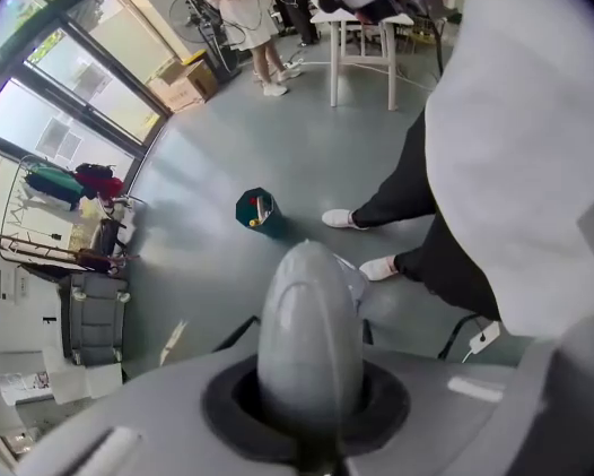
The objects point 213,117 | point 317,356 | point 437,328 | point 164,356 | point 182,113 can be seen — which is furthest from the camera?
point 182,113

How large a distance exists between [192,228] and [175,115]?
2102 millimetres

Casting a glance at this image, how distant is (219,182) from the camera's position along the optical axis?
1.312 m

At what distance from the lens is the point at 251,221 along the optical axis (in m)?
0.878

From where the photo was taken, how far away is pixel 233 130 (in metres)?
1.447

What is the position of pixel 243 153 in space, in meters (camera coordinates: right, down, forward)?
(-0.442, -0.717, 1.329)

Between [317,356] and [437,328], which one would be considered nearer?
[317,356]

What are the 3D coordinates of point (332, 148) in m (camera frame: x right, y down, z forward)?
(0.251, -0.632, 1.134)

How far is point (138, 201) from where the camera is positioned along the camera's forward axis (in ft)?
5.323

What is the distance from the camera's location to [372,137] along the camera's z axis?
1084mm

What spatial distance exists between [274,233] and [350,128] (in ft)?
3.151

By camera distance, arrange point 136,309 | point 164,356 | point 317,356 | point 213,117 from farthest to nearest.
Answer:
point 213,117
point 136,309
point 164,356
point 317,356

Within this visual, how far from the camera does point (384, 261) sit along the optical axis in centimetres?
81.4

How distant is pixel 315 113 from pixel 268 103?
546 millimetres

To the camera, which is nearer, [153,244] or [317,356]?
[317,356]

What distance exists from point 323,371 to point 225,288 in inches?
45.84

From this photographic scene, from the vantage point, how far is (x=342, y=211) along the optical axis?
0.952 m

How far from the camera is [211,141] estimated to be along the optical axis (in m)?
1.488

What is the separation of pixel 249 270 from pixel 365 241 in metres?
0.738

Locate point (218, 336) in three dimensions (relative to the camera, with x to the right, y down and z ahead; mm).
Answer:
(-544, 677, 1002)

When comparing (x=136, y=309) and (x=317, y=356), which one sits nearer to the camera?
(x=317, y=356)

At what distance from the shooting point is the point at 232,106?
5.168 ft

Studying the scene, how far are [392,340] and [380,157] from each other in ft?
3.693
